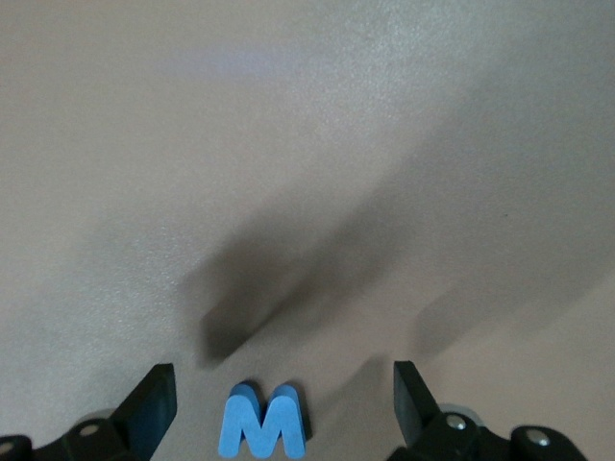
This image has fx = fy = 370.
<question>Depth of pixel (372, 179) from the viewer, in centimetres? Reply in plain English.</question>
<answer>The distance from the camera to pixel (372, 179) is 15.1cm.</answer>
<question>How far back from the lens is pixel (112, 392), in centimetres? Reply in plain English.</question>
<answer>Seen from the camera, pixel (112, 392) lies at a depth of 17.0cm.</answer>
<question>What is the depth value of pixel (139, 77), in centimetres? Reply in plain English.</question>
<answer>The camera sees pixel (139, 77) at a depth of 14.6cm.</answer>
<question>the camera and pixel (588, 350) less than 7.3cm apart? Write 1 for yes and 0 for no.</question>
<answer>0</answer>
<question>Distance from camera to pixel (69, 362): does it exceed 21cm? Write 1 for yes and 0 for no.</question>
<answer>0</answer>
